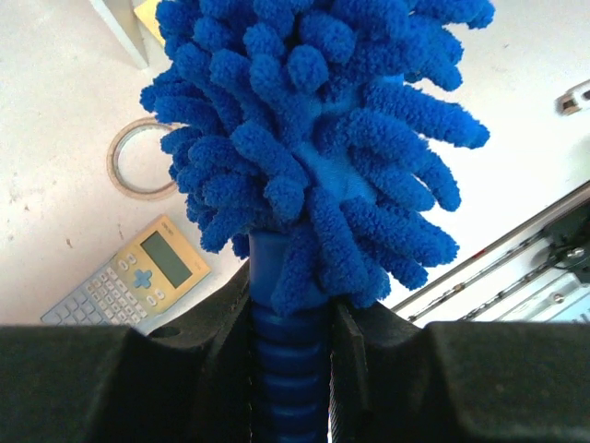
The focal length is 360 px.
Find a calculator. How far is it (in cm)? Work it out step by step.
Pixel: (159, 267)
Endpoints: (102, 266), (148, 320)
Size in the image = √((148 − 102)² + (320 − 266)²) = 71 px
True size ≈ 7.3 cm
Distance = focal length × true size / size in the image = 360 × 7.3 / 71 = 37.0 cm
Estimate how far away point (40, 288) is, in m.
0.38
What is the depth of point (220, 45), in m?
0.08
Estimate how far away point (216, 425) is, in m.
0.07
